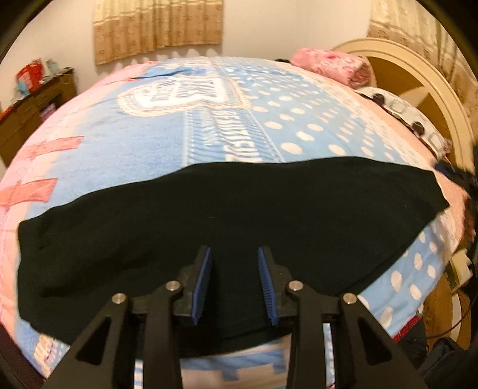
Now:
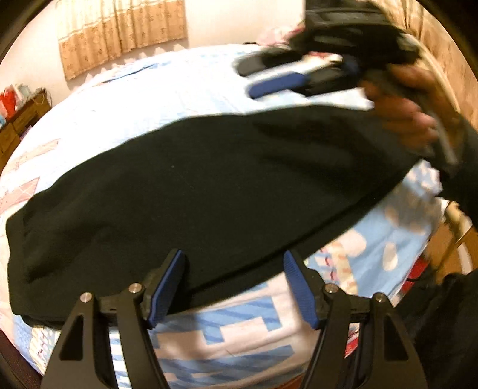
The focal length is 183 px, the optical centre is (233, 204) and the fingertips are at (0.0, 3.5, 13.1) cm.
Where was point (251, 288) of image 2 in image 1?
[269, 342]
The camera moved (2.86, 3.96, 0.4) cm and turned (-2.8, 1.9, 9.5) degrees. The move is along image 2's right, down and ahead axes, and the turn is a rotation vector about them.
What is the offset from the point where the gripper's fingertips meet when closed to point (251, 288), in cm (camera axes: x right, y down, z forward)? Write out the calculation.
Same point in image 1: (269, 342)
Lens distortion: too large to triangulate
Estimated depth ~ 11.4 cm
Right of the camera ~ 1.2 cm
Down from the camera ~ 5.6 cm
From the fingertips = (right, down, depth) - fingertips = (1.2, 5.6, 11.4) - (0.0, 3.5, 13.1) = (1.2, 2.1, -1.7) cm
Is that point where the fingertips would close? maybe
